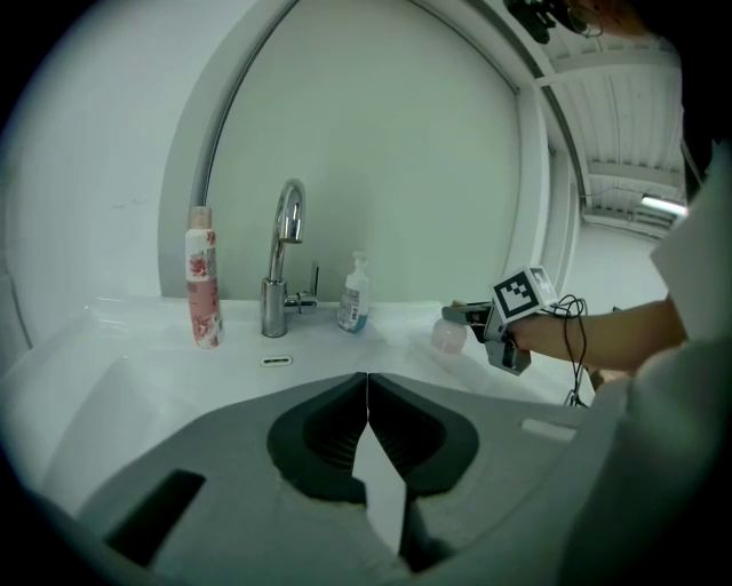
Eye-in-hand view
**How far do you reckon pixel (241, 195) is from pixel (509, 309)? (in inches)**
24.7 inches.

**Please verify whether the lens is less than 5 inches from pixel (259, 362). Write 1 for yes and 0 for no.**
0

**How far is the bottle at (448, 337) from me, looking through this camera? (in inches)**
13.9 inches.

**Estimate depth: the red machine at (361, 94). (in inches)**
No red machine visible.

